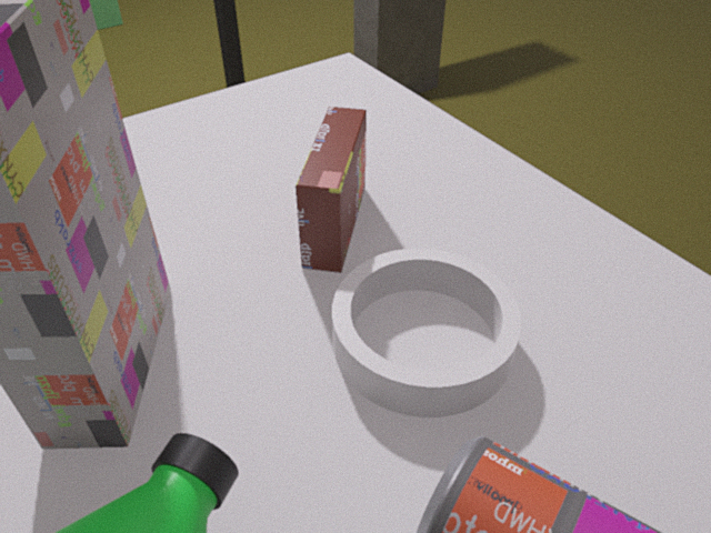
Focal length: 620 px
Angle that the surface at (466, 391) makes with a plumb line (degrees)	0
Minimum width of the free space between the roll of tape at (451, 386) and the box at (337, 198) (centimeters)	2.0
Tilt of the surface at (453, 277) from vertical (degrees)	0
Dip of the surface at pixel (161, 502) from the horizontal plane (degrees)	30
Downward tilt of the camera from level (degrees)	43
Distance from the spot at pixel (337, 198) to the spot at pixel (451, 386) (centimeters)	11.6
